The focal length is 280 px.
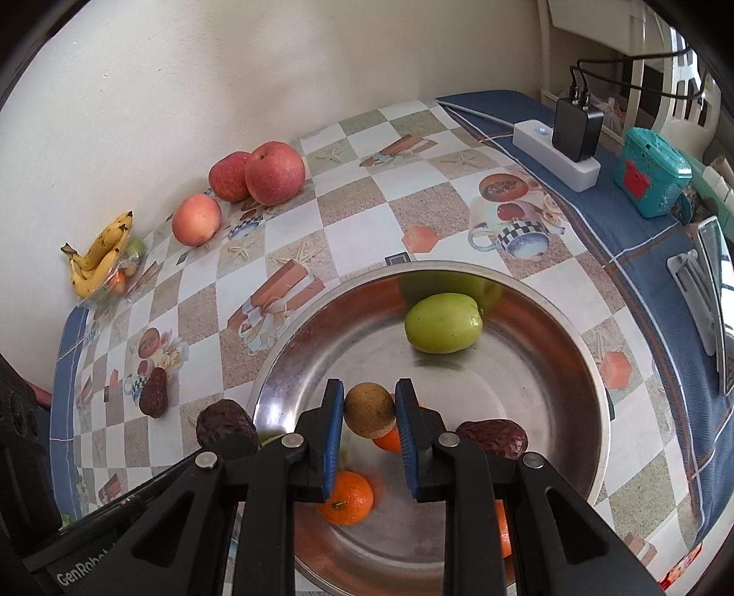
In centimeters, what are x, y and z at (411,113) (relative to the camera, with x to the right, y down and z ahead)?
(6.7, -29.6, 33.1)

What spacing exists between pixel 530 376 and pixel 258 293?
23.9 centimetres

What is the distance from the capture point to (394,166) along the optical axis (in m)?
0.290

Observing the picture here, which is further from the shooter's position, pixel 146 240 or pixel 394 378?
pixel 146 240

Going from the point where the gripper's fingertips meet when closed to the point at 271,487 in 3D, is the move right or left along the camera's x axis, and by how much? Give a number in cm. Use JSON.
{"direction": "left", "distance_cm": 2.5}

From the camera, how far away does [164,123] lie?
280mm

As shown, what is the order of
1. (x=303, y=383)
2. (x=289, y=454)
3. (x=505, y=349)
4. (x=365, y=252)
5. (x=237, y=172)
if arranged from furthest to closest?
(x=237, y=172), (x=365, y=252), (x=303, y=383), (x=505, y=349), (x=289, y=454)

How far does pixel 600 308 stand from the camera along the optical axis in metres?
0.165

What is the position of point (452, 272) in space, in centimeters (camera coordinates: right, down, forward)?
(5.8, -2.9, 18.2)

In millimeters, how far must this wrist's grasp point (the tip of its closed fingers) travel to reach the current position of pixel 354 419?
16

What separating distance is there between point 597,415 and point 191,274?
0.412 metres

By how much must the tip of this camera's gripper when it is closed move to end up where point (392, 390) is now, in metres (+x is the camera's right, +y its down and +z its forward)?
(0.017, 0.016, 0.060)

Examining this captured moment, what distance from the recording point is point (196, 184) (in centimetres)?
39.8

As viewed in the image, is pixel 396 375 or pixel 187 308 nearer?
pixel 396 375

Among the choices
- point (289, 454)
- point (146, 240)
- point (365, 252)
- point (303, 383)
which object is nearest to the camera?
point (289, 454)

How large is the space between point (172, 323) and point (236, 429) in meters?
0.234

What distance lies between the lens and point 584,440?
0.120 m

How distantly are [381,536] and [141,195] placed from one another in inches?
23.76

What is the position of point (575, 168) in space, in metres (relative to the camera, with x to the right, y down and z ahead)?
(0.219, -0.154, 0.204)

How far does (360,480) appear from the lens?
0.491 ft

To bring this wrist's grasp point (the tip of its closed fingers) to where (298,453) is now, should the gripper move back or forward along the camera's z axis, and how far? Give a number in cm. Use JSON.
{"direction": "back", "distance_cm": 5.6}

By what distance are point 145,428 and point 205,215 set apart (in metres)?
0.271

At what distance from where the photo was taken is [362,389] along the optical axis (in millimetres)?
124

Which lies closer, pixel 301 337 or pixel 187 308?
pixel 301 337

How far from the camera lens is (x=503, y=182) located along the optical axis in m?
0.230

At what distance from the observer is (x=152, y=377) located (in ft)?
0.745
